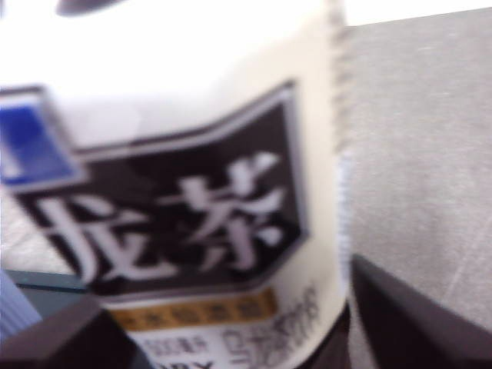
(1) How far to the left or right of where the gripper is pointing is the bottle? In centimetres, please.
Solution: left 1.2
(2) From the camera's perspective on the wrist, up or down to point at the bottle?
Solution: up
